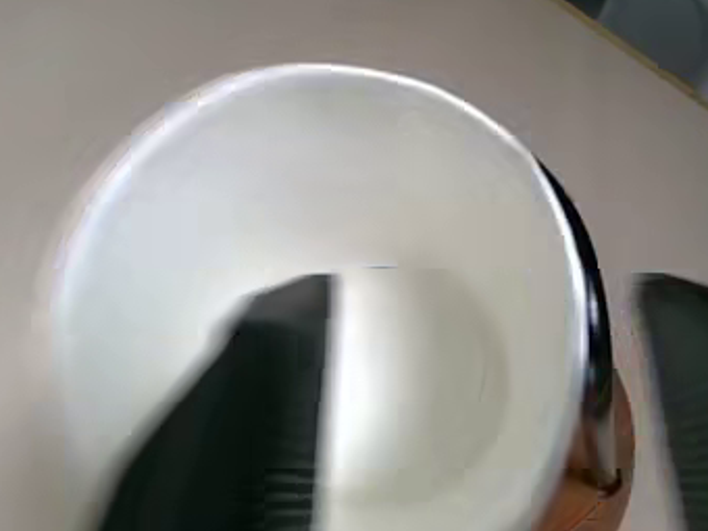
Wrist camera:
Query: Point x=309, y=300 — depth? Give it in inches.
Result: Approx. 3.6 inches
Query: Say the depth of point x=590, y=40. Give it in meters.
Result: Approx. 0.287 meters
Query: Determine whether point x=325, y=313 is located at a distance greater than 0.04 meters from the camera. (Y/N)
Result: Y
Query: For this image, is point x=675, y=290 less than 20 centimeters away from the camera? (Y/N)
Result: Y
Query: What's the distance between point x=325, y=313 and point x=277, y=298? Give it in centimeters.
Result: Approx. 0.6 centimeters
